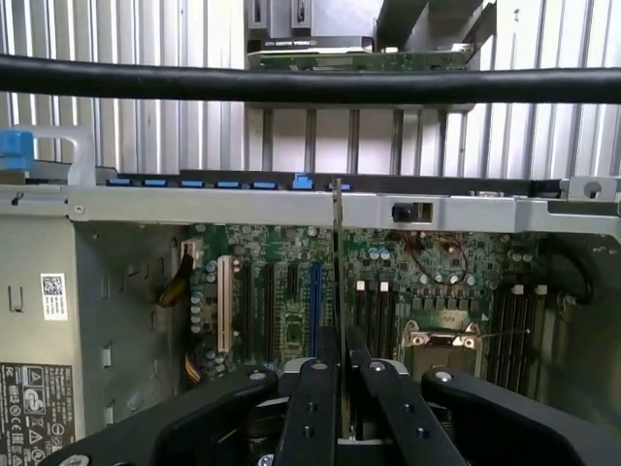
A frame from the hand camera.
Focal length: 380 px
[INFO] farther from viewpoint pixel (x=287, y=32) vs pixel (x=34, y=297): pixel (x=287, y=32)
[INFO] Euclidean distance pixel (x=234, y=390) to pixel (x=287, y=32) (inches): 12.5
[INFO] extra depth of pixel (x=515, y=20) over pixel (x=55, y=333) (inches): 5.1
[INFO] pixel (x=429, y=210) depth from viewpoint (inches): 7.4
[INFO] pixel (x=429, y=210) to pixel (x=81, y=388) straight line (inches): 8.3
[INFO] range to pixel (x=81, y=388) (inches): 8.3
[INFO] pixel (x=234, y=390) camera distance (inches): 3.8
